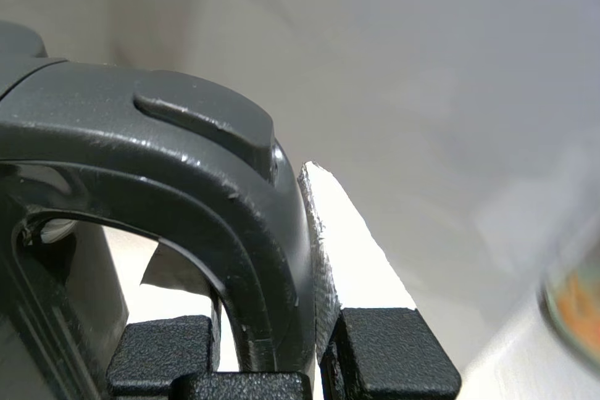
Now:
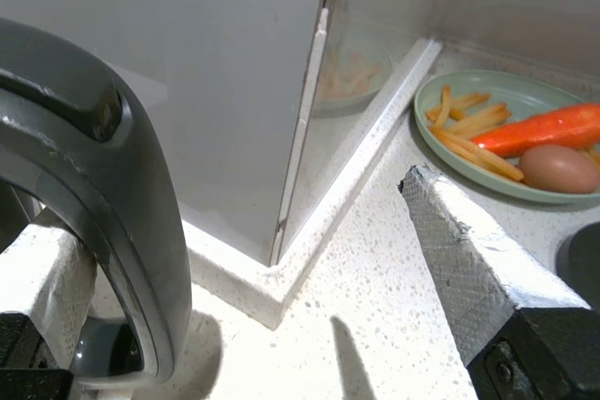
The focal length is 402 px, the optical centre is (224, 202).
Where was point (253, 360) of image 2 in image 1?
out of view
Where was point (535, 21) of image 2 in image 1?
out of view
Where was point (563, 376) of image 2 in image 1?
on the gripper
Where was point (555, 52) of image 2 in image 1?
out of view
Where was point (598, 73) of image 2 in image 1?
out of view
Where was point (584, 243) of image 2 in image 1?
out of view
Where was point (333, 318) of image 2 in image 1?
out of view
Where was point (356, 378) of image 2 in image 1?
out of view
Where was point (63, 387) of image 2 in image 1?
on the gripper
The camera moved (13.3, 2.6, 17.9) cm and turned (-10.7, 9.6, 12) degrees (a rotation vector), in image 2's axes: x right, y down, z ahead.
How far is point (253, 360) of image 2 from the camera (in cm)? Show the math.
Match in image 1: out of view, so can't triangulate
Depth by eye ≈ 26.6 cm
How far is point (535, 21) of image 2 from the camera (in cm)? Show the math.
Match in image 1: out of view, so can't triangulate
Depth by eye ≈ 42.8 cm
